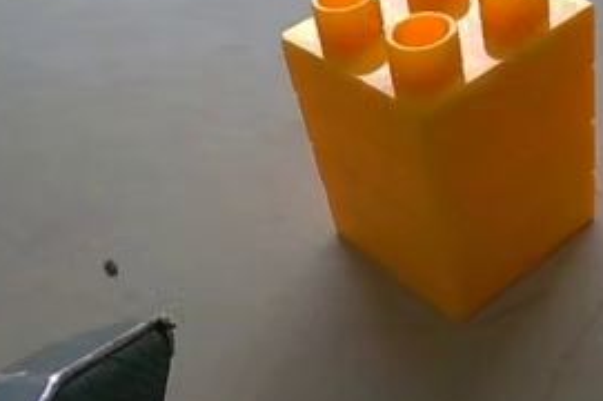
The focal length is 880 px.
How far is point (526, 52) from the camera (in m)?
0.12
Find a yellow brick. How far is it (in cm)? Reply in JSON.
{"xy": [459, 174], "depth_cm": 12.8}
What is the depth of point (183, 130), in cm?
19.1
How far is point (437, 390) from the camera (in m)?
0.14
